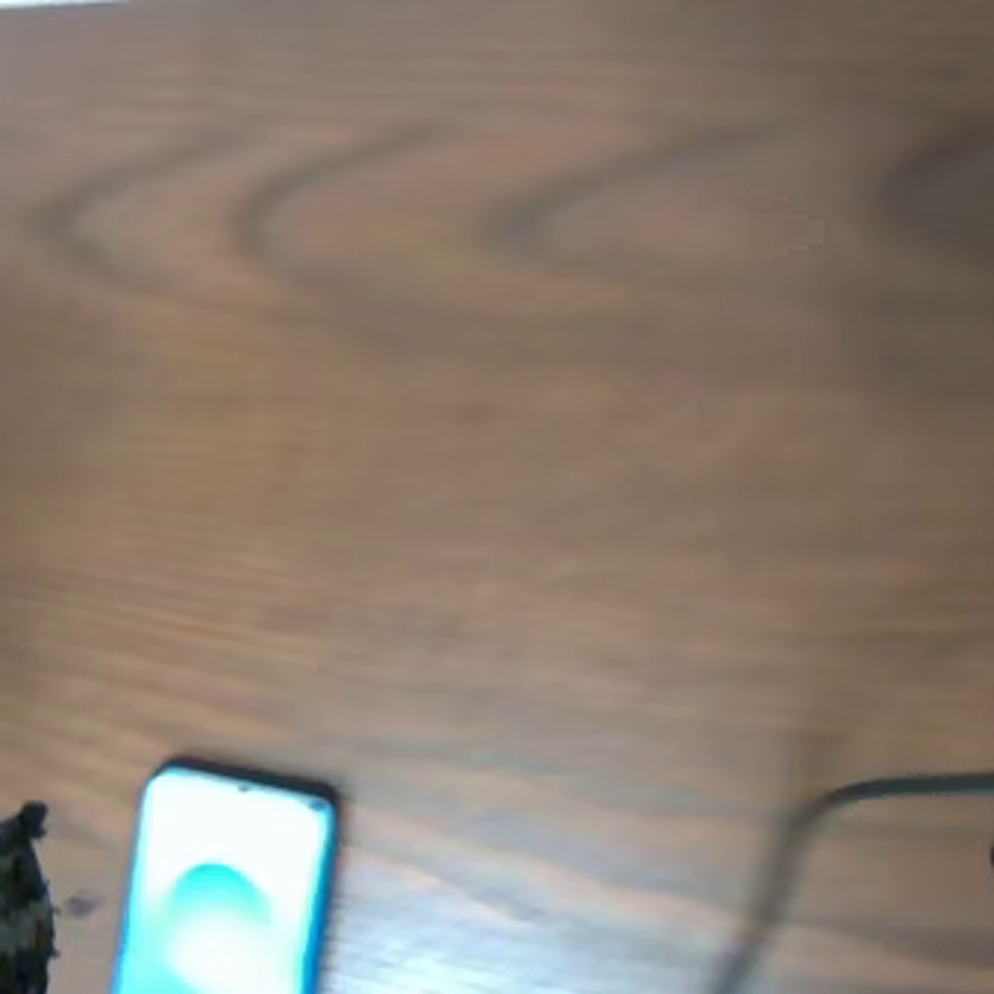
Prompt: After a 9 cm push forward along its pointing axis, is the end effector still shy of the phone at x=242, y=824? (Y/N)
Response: Y

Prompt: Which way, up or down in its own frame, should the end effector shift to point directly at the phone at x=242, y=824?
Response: down

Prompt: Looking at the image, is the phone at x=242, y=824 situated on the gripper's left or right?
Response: left

